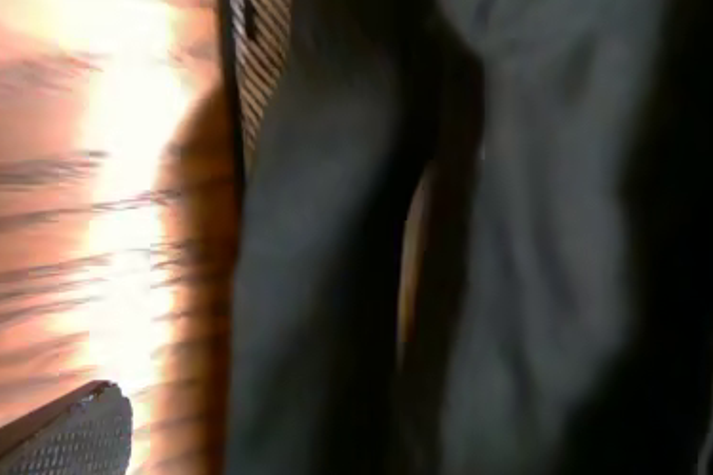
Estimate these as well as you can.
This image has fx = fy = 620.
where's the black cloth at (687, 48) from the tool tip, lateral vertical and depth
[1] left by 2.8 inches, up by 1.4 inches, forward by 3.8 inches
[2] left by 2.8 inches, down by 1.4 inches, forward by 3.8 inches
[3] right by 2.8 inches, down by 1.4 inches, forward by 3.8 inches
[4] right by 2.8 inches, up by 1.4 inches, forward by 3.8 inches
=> [4]
